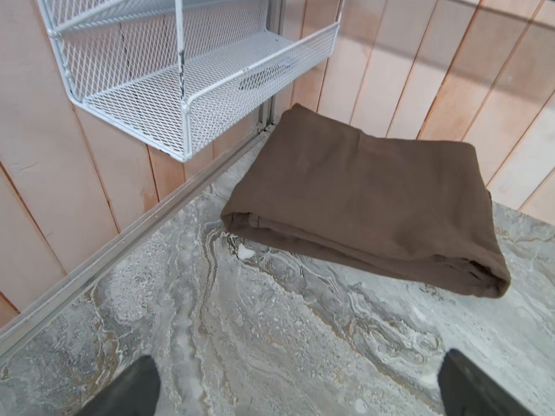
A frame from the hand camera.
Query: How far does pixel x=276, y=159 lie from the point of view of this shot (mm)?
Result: 426 mm.
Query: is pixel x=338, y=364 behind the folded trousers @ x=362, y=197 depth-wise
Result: Nope.
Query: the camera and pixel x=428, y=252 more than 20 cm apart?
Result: Yep.
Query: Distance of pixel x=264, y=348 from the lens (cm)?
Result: 26.6 cm.
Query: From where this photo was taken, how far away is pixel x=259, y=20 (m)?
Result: 0.443 m.
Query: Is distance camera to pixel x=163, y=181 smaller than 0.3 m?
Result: Nope.
